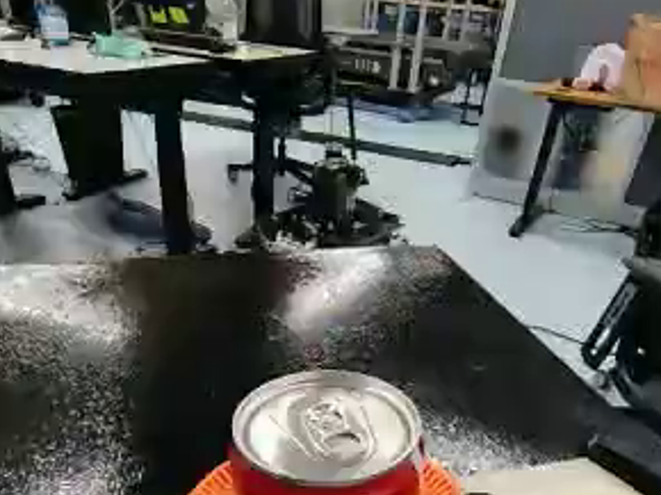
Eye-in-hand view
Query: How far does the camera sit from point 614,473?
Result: 30.9cm
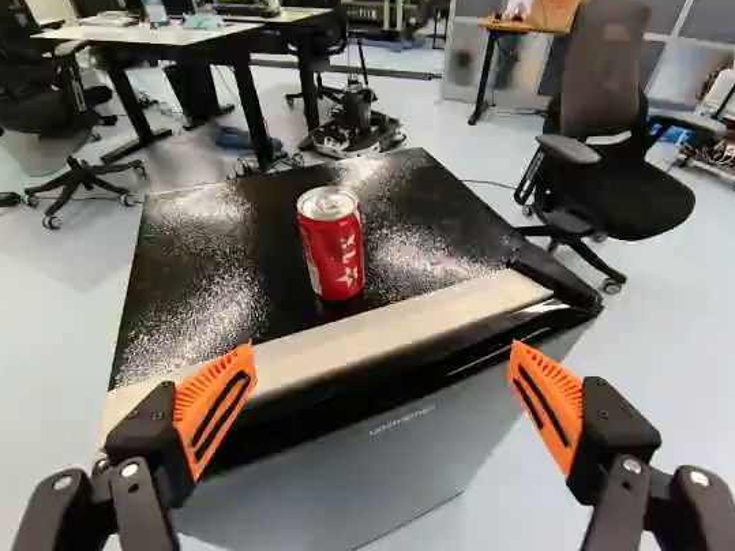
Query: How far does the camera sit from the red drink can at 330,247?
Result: 29.3cm
